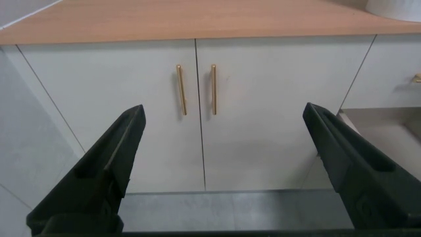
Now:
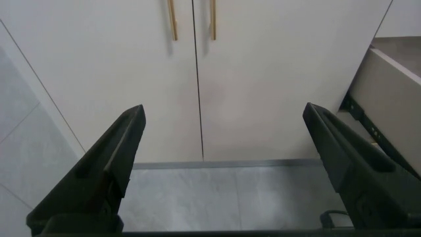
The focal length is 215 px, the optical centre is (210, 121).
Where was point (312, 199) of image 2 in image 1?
[298, 223]
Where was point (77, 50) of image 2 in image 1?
[106, 118]
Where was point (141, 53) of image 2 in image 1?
[157, 120]
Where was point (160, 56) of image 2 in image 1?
[172, 121]
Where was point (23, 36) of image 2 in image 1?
[66, 110]
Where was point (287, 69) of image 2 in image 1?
[274, 129]
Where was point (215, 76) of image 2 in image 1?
[216, 134]
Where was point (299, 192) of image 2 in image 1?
[287, 217]
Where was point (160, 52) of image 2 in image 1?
[172, 119]
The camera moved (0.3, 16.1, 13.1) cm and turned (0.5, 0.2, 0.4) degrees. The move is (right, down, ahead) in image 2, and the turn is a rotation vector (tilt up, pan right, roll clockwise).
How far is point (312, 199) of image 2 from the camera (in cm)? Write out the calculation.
Match in image 1: (298, 223)
Lens distortion: small
Without the rotation = (298, 223) rotated by (-0.5, -0.2, -0.4) degrees = (298, 225)
Disparity in y = 225 - 199 = 26 px
Pixels from centre = 225 - 121 = 104 px
Depth = (focal length * move down - pixels from centre * move ahead) / disparity = (215 * 16.1 - 104 * 13.1) / 26 = (3461.5 - 1362.4) / 26 = 2099.1 / 26 = 80.7 cm
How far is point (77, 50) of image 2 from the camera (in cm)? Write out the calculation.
Match in image 1: (106, 118)
Lens distortion: small
Without the rotation = (106, 118) rotated by (-0.5, -0.2, -0.4) degrees = (105, 121)
Disparity in y = 121 - 50 = 71 px
Pixels from centre = 121 - 121 = 0 px
Depth = (focal length * move down - pixels from centre * move ahead) / disparity = (215 * 16.1 - 0 * 13.1) / 71 = (3461.5 - 0) / 71 = 3461.5 / 71 = 48.8 cm
